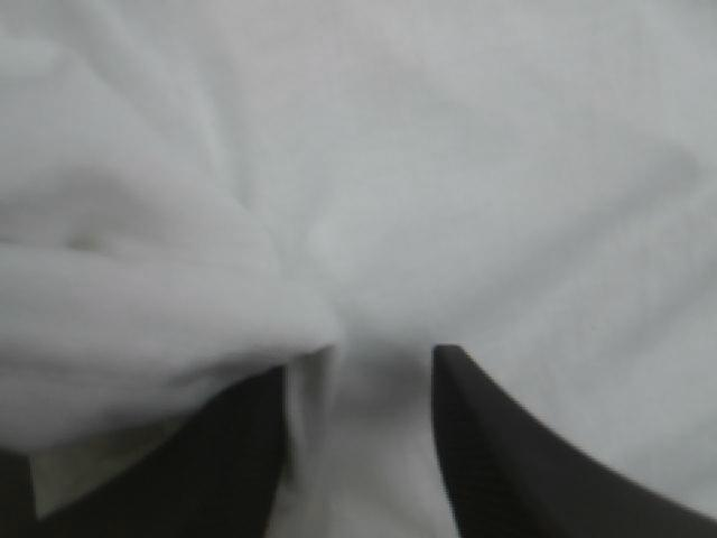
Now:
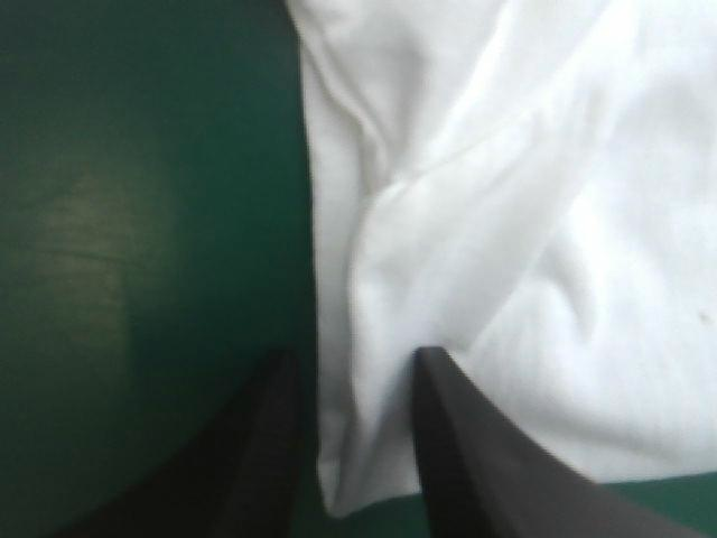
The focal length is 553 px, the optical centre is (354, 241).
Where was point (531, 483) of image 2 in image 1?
on the gripper
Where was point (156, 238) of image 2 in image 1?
out of view
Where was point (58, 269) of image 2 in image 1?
out of view
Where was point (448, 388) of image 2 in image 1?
on the gripper
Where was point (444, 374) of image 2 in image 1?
on the gripper
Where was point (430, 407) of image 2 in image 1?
on the gripper
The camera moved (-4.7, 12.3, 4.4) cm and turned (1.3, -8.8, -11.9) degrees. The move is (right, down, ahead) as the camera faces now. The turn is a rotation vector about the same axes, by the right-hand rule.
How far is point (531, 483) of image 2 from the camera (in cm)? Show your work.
Same point in image 1: it moves with the camera, so can't triangulate
Estimated depth ≈ 6.9 cm
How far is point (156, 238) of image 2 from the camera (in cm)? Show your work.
Same point in image 1: out of view, so can't triangulate
Estimated depth ≈ 10.6 cm
